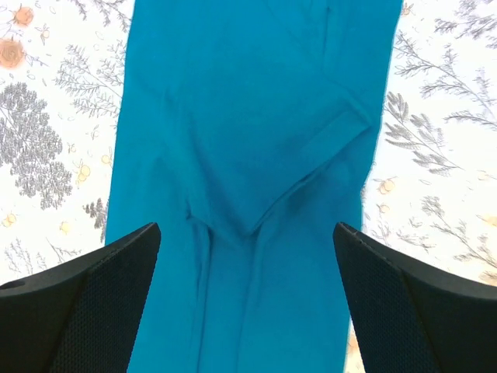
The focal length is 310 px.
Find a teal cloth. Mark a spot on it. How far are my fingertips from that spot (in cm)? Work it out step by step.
Where the fingertips would meet: pixel (245, 229), depth ~ 14.9 cm
Teal cloth: pixel (249, 124), depth ~ 26.6 cm
Forward = object depth - fingertip depth = 26.6 - 14.9 = 11.7 cm
Right of the fingertips ~ 0.2 cm
Down from the fingertips ~ -7.6 cm
Straight-line distance = sqrt(forward**2 + right**2 + down**2) = sqrt(11.7**2 + 0.2**2 + (-7.6)**2) = 14.0 cm
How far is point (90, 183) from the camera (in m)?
0.294
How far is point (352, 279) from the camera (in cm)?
12.2
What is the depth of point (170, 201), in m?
0.278
